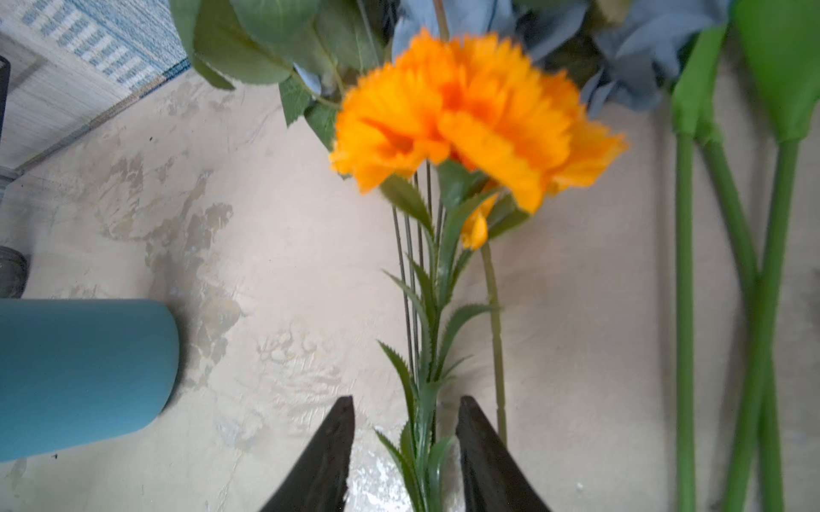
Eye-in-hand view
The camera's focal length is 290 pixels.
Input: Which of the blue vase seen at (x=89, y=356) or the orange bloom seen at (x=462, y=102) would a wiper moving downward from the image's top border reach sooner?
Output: the orange bloom
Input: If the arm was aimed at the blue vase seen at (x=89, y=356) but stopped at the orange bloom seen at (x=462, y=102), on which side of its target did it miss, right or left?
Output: right
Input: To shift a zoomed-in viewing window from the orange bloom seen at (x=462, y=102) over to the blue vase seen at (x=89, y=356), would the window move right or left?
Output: left
